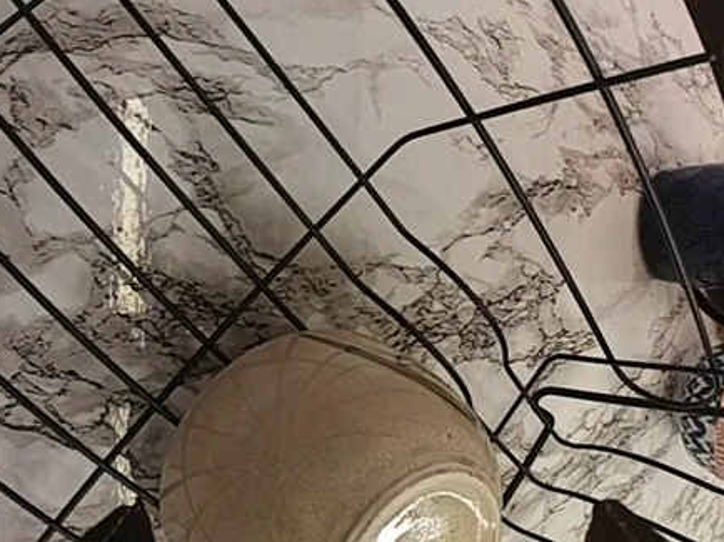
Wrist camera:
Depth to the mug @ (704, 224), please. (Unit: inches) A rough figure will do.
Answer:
Maybe 12 inches.
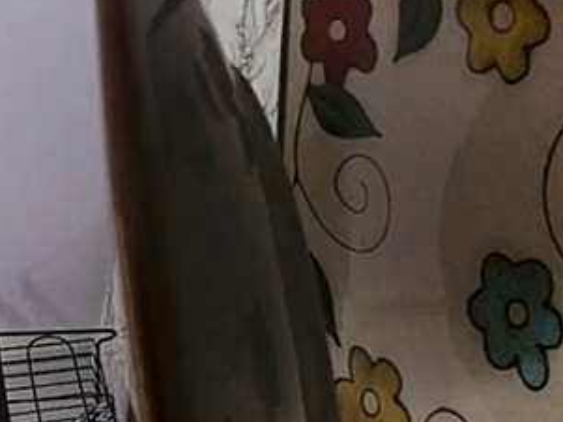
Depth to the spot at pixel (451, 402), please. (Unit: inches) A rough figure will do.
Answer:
Maybe 7 inches.
